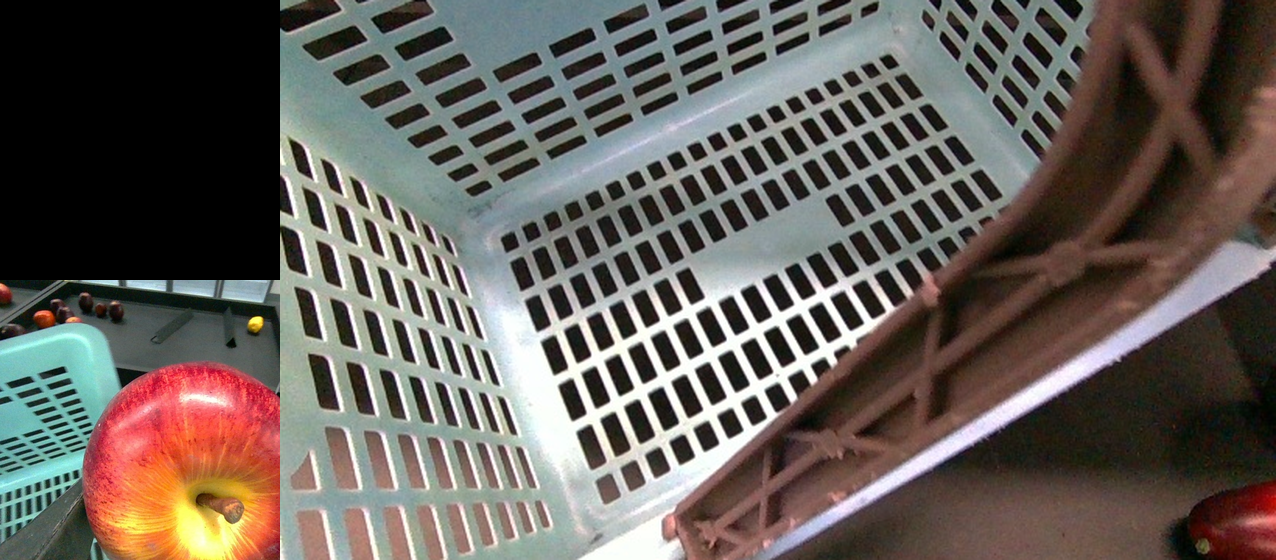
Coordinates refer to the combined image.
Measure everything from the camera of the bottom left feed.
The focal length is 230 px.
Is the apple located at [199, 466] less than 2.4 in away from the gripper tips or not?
yes
